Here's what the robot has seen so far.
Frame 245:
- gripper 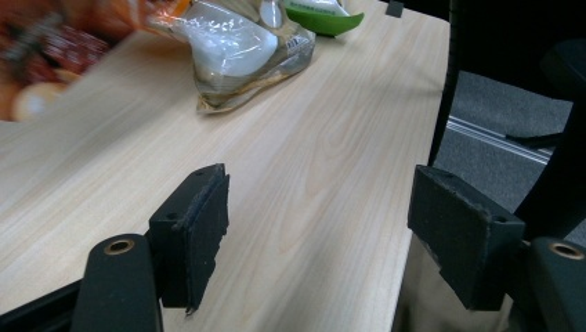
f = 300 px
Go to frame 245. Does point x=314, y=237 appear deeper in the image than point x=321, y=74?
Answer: no
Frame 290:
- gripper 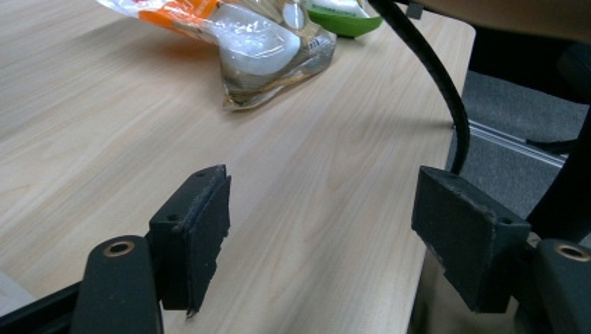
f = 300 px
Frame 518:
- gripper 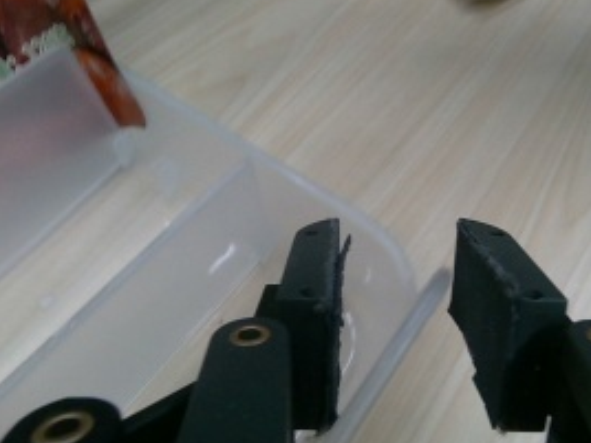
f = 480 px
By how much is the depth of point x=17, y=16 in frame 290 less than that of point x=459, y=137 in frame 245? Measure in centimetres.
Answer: 89.4
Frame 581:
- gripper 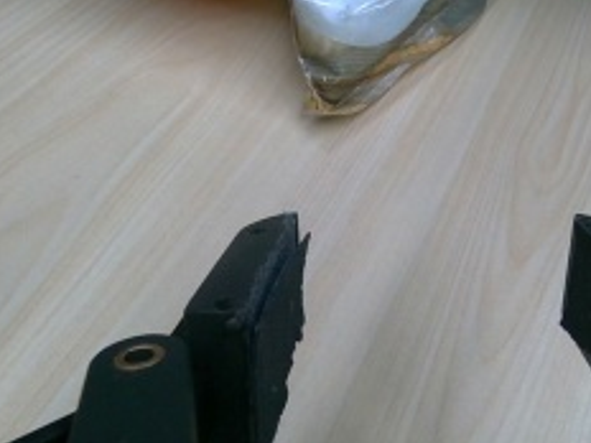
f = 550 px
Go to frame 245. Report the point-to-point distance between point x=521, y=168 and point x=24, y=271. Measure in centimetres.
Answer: 141.2
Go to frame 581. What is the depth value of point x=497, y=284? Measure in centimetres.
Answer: 20.1
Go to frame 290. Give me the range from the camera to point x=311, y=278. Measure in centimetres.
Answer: 16.9
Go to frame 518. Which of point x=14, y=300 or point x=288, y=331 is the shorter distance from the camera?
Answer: point x=288, y=331
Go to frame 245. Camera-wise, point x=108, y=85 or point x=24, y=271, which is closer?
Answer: point x=24, y=271
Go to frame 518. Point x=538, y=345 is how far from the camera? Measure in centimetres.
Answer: 7.0
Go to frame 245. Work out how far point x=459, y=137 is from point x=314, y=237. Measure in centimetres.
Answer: 122.9
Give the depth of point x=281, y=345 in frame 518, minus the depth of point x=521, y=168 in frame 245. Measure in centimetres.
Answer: -107.0
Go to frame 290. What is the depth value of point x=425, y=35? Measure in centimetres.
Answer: 37.1
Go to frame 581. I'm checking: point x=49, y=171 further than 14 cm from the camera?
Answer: yes
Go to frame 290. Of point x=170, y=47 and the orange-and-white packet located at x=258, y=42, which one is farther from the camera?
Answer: point x=170, y=47
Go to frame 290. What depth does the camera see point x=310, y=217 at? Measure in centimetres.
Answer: 19.4
